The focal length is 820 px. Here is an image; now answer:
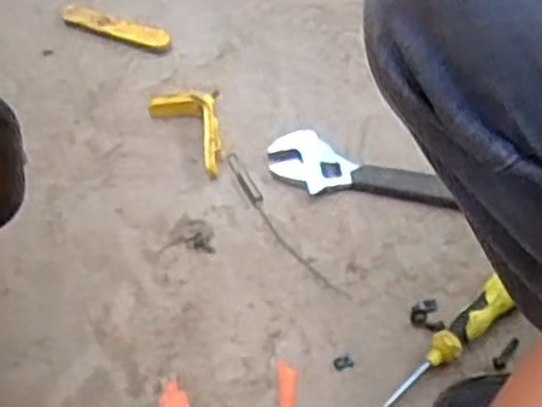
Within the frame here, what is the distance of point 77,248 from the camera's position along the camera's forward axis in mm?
817

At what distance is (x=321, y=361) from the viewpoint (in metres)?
0.711

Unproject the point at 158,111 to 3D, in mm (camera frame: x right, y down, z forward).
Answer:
(-126, -103, 921)

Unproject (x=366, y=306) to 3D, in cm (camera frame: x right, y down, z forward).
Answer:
(8.7, 9.4, 74.1)

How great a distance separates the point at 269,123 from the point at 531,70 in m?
0.531

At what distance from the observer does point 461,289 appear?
0.745 meters

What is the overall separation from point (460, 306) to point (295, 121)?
28.3 cm

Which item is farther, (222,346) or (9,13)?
(9,13)

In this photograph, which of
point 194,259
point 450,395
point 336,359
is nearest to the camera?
point 450,395

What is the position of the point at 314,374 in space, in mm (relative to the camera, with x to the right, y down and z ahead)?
(38, 149, 704)

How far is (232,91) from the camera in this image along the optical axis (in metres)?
0.927

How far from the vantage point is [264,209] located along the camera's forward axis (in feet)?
2.704

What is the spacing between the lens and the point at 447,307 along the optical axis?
73.1 centimetres

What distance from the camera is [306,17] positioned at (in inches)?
39.50

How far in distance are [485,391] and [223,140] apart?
392 mm

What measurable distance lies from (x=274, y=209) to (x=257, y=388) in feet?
0.636

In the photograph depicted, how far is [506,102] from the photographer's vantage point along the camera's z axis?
0.388 meters

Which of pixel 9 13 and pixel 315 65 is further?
pixel 9 13

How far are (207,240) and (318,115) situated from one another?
198mm

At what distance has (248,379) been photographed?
28.05 inches

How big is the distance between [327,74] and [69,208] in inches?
12.92

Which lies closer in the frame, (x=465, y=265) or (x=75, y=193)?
(x=465, y=265)

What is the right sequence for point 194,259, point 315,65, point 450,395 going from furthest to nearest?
1. point 315,65
2. point 194,259
3. point 450,395
